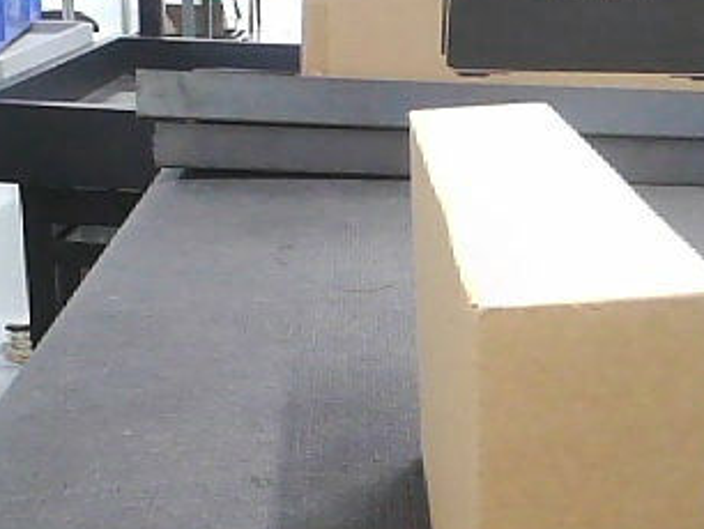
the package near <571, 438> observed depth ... 9.2 inches
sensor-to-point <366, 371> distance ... 22.6 inches
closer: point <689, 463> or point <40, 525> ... point <689, 463>
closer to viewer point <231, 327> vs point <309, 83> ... point <231, 327>
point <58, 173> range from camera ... 53.6 inches
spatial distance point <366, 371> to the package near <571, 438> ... 13.4 inches
